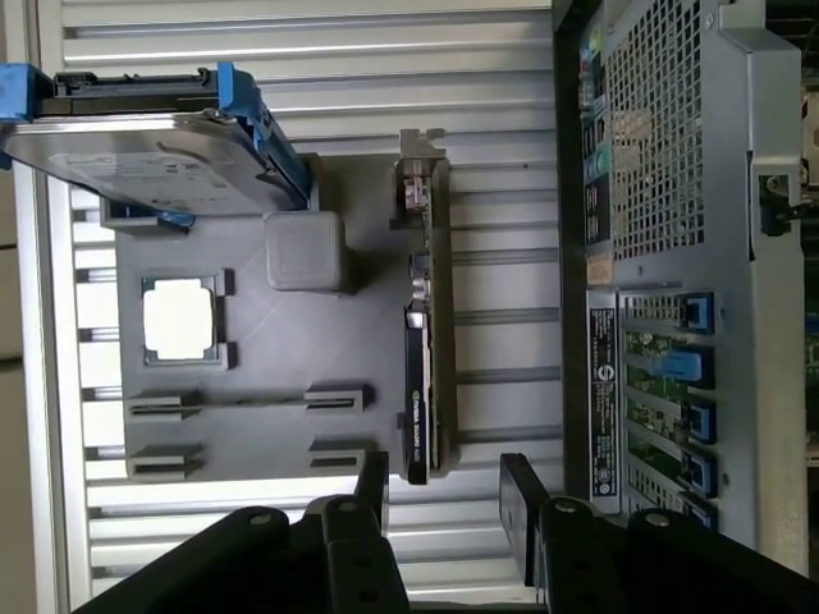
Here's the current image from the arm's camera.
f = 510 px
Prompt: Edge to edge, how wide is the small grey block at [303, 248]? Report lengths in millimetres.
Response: Roughly 29 mm

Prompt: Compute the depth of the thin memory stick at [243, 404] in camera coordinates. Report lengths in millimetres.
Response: Roughly 325 mm

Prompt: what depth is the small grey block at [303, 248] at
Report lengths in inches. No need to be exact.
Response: Roughly 7 in

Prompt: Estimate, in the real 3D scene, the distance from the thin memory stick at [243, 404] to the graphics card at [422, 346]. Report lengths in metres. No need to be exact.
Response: Roughly 0.14 m

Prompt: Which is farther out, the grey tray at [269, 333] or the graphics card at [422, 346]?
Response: The grey tray

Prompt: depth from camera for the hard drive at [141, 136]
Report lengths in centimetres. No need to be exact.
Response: Roughly 19 cm

